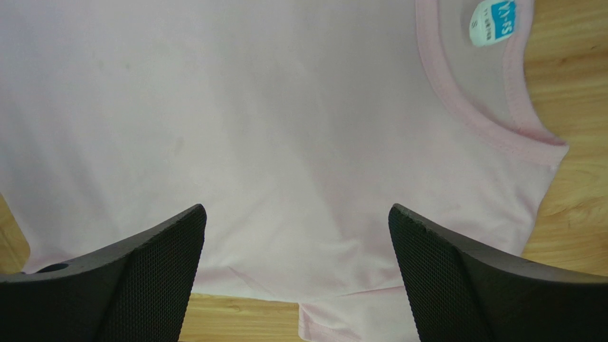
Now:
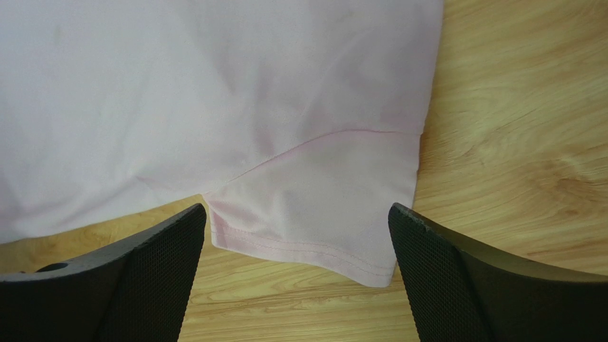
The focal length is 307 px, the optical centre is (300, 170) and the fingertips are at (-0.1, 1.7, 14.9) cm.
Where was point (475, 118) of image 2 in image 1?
[574, 187]
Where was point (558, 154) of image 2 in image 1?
out of view
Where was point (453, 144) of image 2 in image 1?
[546, 205]
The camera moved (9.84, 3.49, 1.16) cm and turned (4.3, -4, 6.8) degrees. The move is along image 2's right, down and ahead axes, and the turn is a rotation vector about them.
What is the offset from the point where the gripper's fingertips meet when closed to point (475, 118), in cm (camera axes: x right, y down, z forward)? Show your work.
Match in image 1: (574, 187)
Lens distortion: small
With the camera's turn undone = (574, 187) rotated by (-4.3, 4, -6.8) degrees = (618, 176)
Shift in x = 618 - 475 = 143 px
Pixels from centre = 618 - 300 = 318 px
Depth = (focal length * move right - pixels from centre * move ahead) / shift = (307 * 9.84 - 318 * 1.16) / 143 = (3020.88 - 368.88) / 143 = 2652 / 143 = 18.5 cm
Right of the camera ≈ 10.7 cm
Down from the camera ≈ -3.1 cm
Offset = (right, down, depth) - fingertips = (10.7, -3.1, 18.5) - (-0.1, 1.7, 14.9) = (10.8, -4.8, 3.6) cm
Between the fingers? no
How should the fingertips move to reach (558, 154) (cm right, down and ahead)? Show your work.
Match in image 1: out of view, so can't triangulate
Depth ≈ 17.5 cm
Right of the camera ≈ 14.9 cm
Down from the camera ≈ -0.9 cm
Offset = (right, down, depth) - fingertips = (14.9, -0.9, 17.5) - (-0.1, 1.7, 14.9) = (15.0, -2.6, 2.6) cm
Between the fingers? no
